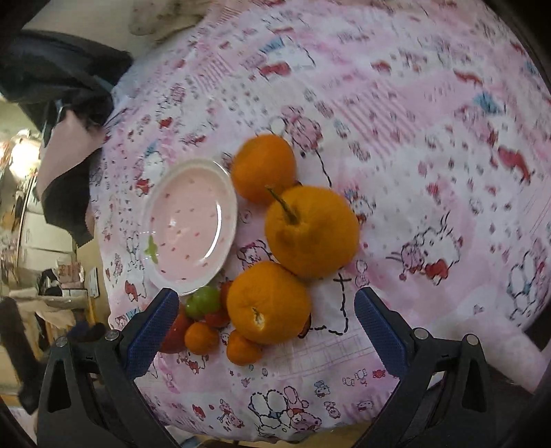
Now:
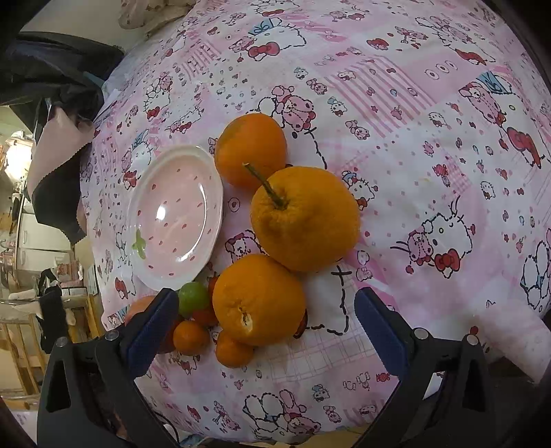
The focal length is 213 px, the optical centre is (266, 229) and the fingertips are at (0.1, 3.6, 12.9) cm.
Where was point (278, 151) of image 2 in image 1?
[289, 170]
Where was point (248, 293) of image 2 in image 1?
[261, 296]
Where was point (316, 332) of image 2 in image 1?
[319, 333]
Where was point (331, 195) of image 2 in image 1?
[336, 212]
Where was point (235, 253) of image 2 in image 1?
[246, 260]
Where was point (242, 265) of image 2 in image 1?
[256, 271]
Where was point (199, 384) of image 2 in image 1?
[206, 382]
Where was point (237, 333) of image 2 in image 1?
[249, 332]
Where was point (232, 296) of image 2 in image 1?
[247, 298]
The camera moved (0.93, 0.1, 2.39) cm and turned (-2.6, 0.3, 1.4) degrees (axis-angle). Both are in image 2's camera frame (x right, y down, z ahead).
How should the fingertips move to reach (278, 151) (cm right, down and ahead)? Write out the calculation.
Match in image 1: (289, 170)
Lens distortion: small
With the camera's turn undone = (289, 170) rotated by (2.6, -0.3, -1.4) degrees = (287, 159)
Shift in x = 287 - 278 = 9 px, too small to triangulate
Depth ~ 18.5 cm
Right of the camera ~ 1.1 cm
Down from the camera ~ -7.1 cm
From the fingertips = (right, down, depth) - fingertips = (1.1, -7.1, 18.5) - (0.1, 3.6, 12.9) = (1.0, -10.7, 5.6) cm
Between the fingers? no
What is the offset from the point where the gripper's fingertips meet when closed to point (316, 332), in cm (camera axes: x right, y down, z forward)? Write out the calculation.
Match in image 1: (319, 333)
Lens distortion: too large to triangulate
Depth ~ 17.2 cm
Right of the camera ~ 4.5 cm
Down from the camera ~ 9.4 cm
From the fingertips = (right, down, depth) - fingertips = (4.5, 9.4, 17.2) - (0.1, 3.6, 12.9) = (4.4, 5.8, 4.3) cm
Between the fingers? no
